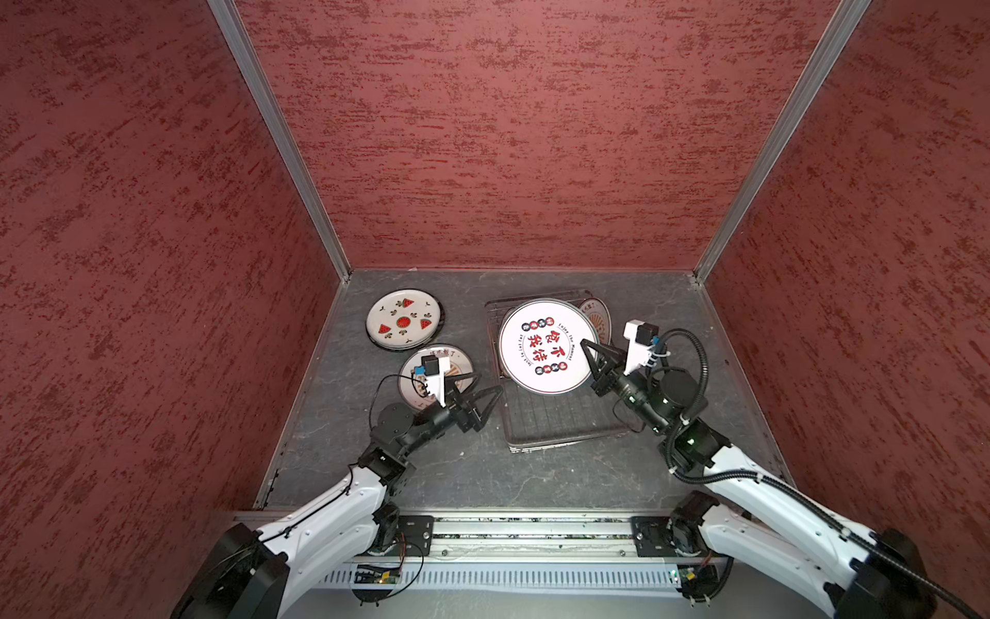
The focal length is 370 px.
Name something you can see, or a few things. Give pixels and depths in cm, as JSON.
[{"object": "strawberry pattern white plate", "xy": [399, 318], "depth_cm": 108.3}]
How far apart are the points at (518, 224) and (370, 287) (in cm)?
51.4
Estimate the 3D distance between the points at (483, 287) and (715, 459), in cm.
81.9
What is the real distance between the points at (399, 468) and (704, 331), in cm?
92.1
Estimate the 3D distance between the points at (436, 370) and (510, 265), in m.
0.67
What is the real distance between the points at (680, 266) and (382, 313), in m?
0.99
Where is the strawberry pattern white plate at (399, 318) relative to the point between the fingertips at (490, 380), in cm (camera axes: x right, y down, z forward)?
-27.9, -11.2, 34.3
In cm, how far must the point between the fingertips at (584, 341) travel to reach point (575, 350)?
2.6
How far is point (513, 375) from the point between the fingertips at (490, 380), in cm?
5.1
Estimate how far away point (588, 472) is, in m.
0.84
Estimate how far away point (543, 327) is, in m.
0.74
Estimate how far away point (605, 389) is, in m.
0.65
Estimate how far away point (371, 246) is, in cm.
121.0
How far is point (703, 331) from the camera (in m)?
1.10
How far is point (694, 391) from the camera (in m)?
0.56
